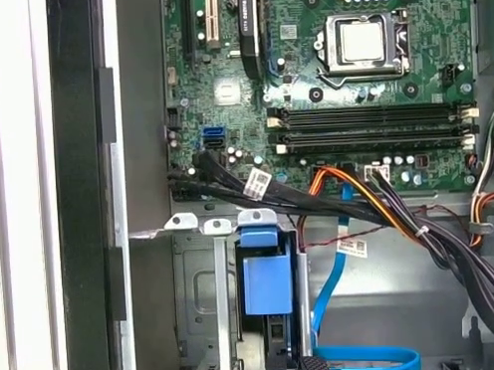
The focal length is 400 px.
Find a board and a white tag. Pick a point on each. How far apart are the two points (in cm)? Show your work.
Board: pixel (209, 89), depth: about 31.7 cm
White tag: pixel (258, 180), depth: about 24.6 cm
Offset in the image plane: about 9.2 cm
Depth offset = 31.7 - 24.6 = 7.1 cm
Straight-line distance = sqrt(offset in the image plane^2 + depth offset^2) = sqrt(9.2^2 + 7.1^2) = 11.6 cm
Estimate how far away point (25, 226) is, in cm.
34.4
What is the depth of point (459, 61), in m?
0.312
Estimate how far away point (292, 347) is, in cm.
18.8
